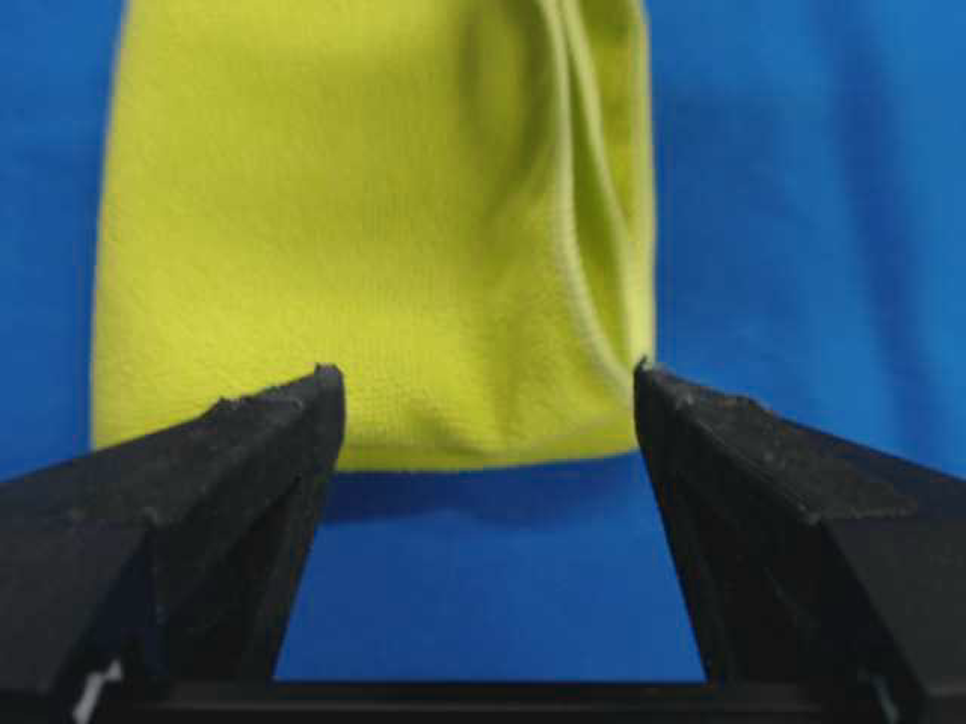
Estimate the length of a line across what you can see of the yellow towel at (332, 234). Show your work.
Real size ~ 14.3 cm
Opposite edges: (100, 234), (652, 234)
Size in the image = 652 - 100 = 552 px
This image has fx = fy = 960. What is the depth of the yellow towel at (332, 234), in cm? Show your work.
Depth = focal length * real size / size in the image = 960 * 14.3 / 552 = 24.9 cm
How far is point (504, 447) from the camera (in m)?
0.229
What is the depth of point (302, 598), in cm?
24.5
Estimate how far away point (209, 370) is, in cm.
23.7
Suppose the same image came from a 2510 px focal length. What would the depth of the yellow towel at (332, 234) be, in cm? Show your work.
Depth = focal length * real size / size in the image = 2510 * 14.3 / 552 = 65.0 cm
